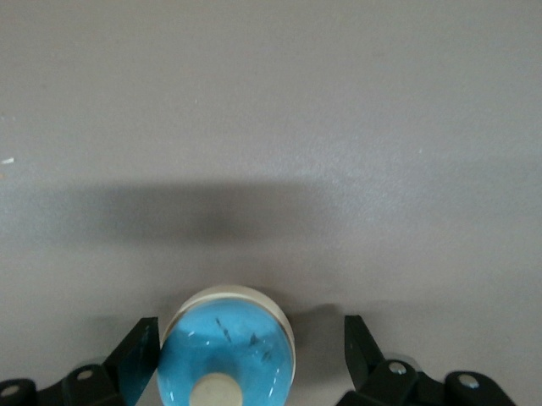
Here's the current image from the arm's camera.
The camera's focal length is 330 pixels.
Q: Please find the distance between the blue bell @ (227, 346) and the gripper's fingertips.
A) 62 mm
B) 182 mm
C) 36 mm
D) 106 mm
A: C
